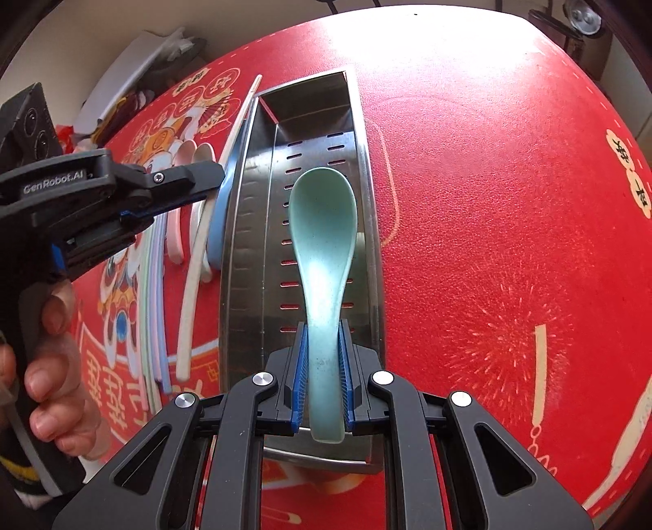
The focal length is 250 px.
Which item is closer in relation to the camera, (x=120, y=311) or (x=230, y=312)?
(x=230, y=312)

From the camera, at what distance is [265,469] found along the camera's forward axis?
5.90 inches

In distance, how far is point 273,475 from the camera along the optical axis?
14.7 cm

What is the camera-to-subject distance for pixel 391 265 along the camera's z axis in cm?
15.8

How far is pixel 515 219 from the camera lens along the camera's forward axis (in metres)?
0.14

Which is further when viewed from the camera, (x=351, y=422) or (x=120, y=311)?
(x=120, y=311)

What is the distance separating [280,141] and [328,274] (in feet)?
0.51

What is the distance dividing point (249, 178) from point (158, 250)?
0.14 meters

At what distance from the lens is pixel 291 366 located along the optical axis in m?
0.09

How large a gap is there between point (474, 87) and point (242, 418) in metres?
0.30

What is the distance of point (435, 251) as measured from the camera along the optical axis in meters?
0.15

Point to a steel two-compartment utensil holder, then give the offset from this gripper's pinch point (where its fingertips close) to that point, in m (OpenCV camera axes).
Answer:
[244, 228], offset (-0.053, -0.066, 0.036)

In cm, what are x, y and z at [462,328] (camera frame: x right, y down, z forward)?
(8.7, 3.5, 13.5)

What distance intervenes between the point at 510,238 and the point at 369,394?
143 mm

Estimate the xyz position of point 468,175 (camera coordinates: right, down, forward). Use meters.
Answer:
(0.109, -0.070, 0.154)

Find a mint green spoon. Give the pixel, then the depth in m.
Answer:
(324, 228), 0.127 m

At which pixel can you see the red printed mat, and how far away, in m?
[489, 228], 0.142 m

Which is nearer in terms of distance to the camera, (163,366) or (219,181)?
(219,181)

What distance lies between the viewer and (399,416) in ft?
0.20

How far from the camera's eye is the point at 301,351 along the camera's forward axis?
0.10m
